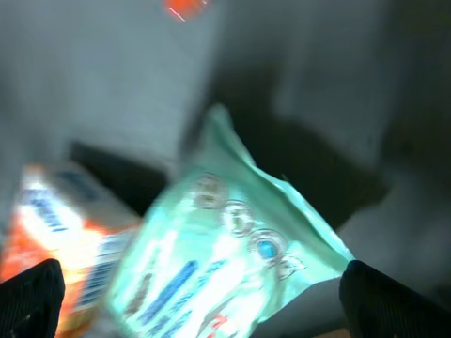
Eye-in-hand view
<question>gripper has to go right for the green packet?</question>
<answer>yes</answer>
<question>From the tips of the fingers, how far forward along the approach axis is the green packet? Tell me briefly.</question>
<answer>2.8cm in the pointing direction.</answer>
